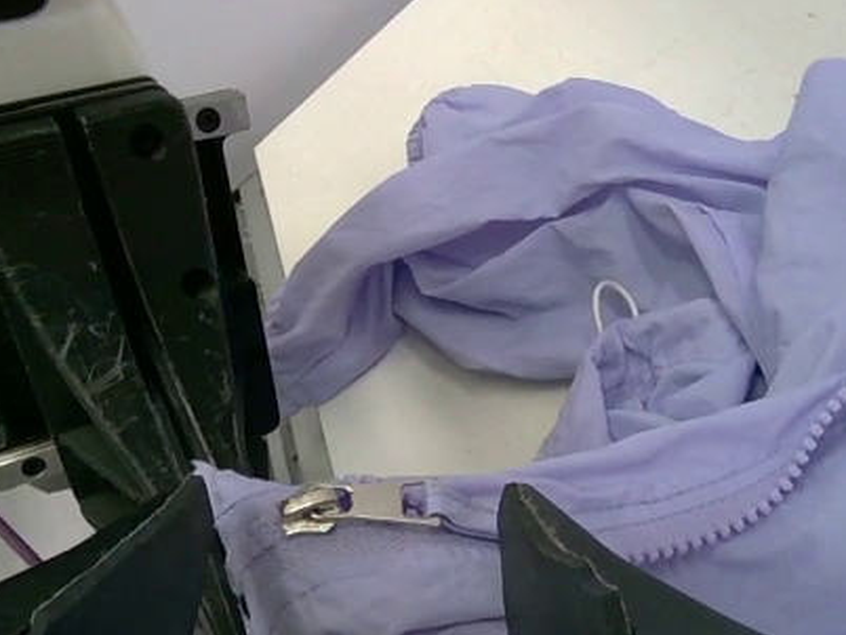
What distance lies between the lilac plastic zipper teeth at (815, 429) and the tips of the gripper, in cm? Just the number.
10.0
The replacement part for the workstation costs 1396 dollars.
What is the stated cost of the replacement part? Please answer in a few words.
1396 dollars
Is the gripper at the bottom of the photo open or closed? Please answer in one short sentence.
The gripper is open.
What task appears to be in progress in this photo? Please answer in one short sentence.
The robot appears to be handling a lilac zippered garment, possibly to work its zipper.
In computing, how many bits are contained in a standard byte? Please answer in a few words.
Eight bits
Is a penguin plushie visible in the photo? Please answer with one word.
No
